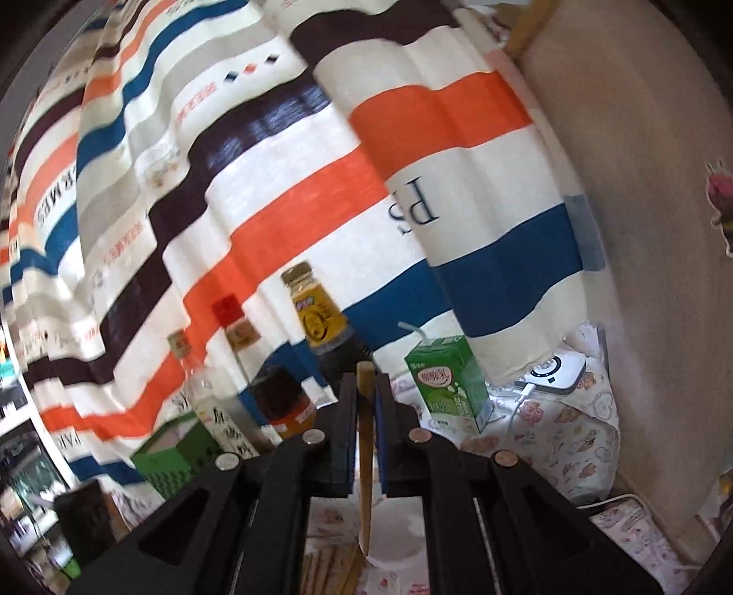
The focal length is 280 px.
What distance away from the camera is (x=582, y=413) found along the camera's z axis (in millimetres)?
244

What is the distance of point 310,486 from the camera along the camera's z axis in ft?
0.200

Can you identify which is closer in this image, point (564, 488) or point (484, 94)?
point (484, 94)

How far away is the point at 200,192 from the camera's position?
28.2cm

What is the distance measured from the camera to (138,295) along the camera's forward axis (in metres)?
0.327

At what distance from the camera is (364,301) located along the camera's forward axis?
0.305 metres

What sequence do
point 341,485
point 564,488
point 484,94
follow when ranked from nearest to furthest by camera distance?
point 341,485 < point 484,94 < point 564,488

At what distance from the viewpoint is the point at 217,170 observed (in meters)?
0.251

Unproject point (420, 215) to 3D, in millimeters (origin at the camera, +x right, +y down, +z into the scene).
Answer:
(41, -68, 194)

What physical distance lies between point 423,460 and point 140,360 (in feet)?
1.524

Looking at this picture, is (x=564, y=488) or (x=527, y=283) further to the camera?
(x=564, y=488)

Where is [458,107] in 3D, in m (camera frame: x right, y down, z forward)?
(0.078, -0.167, 0.179)

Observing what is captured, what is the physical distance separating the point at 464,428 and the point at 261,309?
0.274 metres

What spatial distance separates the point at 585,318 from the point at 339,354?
0.823ft

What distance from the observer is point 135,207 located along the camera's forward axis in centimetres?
31.4

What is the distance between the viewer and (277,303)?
297mm

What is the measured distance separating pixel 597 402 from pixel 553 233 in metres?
0.198
